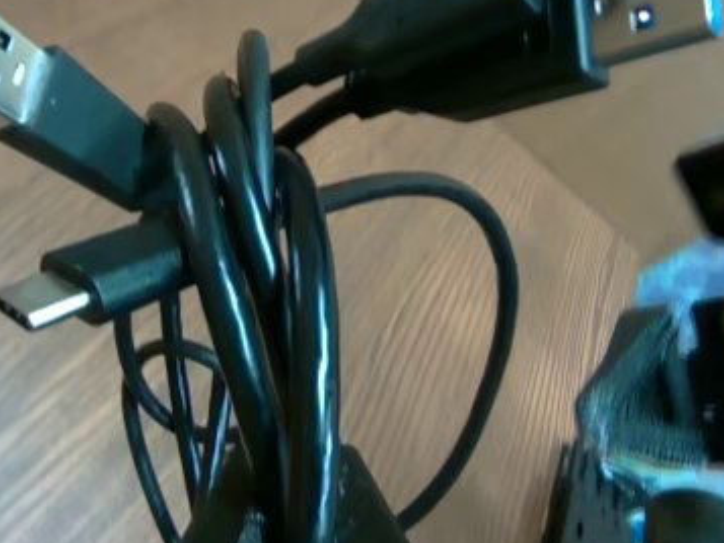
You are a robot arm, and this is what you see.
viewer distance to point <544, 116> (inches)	35.0
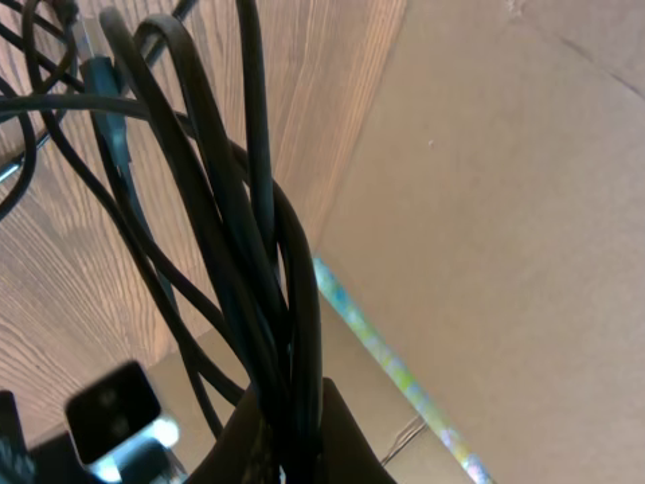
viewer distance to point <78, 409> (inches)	8.2
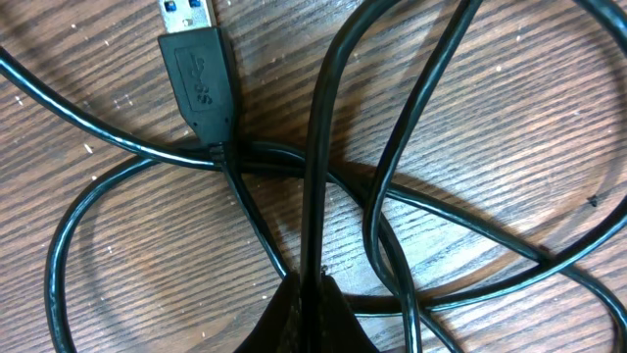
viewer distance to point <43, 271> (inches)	4.7
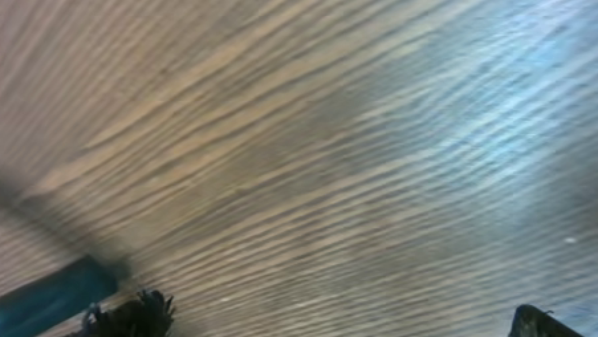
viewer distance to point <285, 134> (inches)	7.8
